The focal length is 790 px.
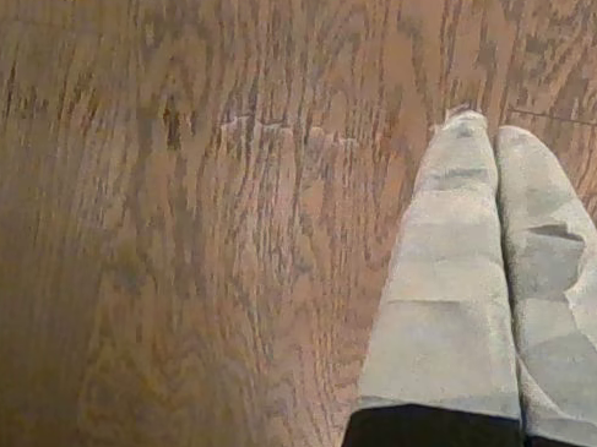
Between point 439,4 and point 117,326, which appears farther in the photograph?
point 117,326

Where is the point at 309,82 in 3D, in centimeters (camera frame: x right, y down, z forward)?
(0.9, -9.8, 54.8)

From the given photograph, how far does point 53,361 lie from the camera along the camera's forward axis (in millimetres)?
608

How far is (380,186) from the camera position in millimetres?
554

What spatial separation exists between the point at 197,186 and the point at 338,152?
103 mm

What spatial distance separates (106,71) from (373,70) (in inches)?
7.29

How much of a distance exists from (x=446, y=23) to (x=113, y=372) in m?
0.348

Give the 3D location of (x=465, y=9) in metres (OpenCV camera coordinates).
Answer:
(0.114, -0.147, 0.524)

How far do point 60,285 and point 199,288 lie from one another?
3.92 inches

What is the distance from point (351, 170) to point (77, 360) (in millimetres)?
244

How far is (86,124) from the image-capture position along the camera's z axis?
0.574m

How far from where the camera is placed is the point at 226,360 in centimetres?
59.2

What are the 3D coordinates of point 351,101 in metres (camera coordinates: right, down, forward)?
(0.038, -0.085, 0.546)

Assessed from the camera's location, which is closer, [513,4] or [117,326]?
[513,4]

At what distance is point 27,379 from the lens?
613 millimetres

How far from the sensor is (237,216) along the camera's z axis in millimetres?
571

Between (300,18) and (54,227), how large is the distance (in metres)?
0.230

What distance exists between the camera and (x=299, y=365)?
585 mm

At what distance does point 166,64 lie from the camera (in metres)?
0.559

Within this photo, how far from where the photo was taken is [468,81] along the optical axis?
20.97 inches
